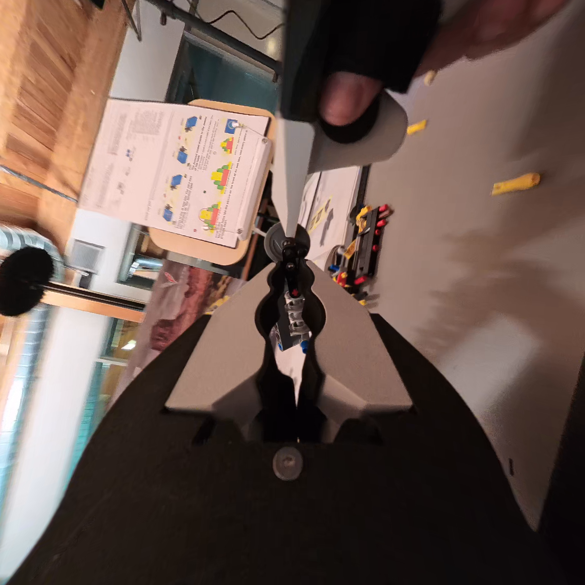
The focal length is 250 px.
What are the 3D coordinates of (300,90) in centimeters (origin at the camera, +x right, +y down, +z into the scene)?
(0.3, -7.3, 8.9)

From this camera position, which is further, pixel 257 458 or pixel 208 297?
pixel 208 297

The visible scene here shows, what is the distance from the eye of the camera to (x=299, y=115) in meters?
0.094

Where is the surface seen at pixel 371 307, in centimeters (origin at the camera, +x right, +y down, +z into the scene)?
(6.9, 1.3, 21.4)

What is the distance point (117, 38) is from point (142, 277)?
126.65 inches

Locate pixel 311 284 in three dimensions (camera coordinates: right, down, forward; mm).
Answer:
(9, -4, 113)

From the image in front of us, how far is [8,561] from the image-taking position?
3357 mm

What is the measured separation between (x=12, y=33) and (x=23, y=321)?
2.559 m

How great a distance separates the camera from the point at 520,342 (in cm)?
10.1

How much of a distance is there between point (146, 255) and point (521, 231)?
4.851m

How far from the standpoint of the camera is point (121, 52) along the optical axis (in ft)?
10.882

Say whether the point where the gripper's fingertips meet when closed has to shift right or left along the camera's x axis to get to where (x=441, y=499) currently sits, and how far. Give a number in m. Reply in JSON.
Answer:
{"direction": "right", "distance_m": 0.027}

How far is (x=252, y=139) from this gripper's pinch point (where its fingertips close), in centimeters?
48.4

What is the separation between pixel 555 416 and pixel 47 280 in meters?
2.103

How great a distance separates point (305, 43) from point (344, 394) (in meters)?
0.107

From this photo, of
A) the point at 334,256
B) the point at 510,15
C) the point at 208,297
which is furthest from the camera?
the point at 208,297

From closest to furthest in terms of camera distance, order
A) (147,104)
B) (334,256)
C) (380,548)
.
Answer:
1. (380,548)
2. (334,256)
3. (147,104)

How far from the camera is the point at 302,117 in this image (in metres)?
0.095

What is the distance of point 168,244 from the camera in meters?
0.549

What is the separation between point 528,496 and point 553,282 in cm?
7.9

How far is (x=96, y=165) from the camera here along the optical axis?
0.605 m

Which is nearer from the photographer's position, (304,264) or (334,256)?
(304,264)

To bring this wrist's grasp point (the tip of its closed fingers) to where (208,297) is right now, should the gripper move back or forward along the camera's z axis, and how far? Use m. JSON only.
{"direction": "forward", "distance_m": 0.335}

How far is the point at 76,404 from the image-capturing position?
11.413ft

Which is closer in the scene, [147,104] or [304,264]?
[304,264]

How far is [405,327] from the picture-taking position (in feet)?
0.550

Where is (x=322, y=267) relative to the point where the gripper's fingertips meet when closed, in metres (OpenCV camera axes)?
(0.037, -0.016, 0.147)
